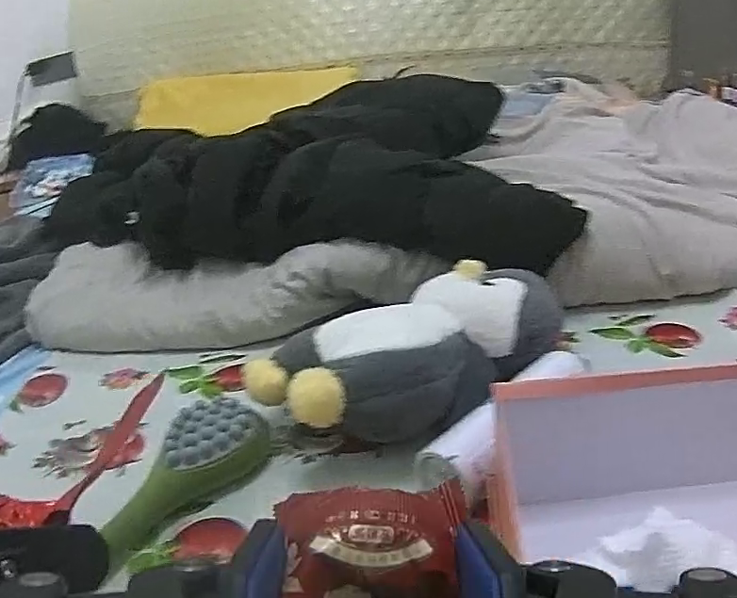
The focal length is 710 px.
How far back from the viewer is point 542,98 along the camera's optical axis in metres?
1.281

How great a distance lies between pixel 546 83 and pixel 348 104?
56.0cm

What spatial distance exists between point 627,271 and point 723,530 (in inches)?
15.64

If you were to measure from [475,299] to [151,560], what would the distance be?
1.252 feet

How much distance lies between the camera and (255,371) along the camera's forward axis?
25.46 inches

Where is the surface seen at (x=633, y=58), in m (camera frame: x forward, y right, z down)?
(1.949, 0.802, -0.749)

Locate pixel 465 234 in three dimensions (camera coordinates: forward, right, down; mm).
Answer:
(769, 106, -72)

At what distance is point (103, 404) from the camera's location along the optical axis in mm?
747

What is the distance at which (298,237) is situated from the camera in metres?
0.874

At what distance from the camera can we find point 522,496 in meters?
0.540

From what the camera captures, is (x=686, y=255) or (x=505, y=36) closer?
(x=686, y=255)

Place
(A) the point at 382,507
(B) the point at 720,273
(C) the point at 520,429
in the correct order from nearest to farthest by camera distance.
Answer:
(A) the point at 382,507, (C) the point at 520,429, (B) the point at 720,273

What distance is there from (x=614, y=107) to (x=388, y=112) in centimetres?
52.1

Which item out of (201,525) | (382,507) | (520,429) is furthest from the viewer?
(201,525)

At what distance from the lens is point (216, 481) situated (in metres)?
0.593

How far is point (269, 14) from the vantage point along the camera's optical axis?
1.948m

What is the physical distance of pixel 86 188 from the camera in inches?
44.94

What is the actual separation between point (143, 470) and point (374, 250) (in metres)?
0.363

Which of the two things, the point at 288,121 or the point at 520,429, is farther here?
the point at 288,121

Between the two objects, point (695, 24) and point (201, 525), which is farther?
point (695, 24)

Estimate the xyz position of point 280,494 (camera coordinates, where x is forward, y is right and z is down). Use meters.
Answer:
(0.594, -0.078, 0.171)

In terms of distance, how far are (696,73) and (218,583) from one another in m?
2.298

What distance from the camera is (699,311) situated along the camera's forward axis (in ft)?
2.624
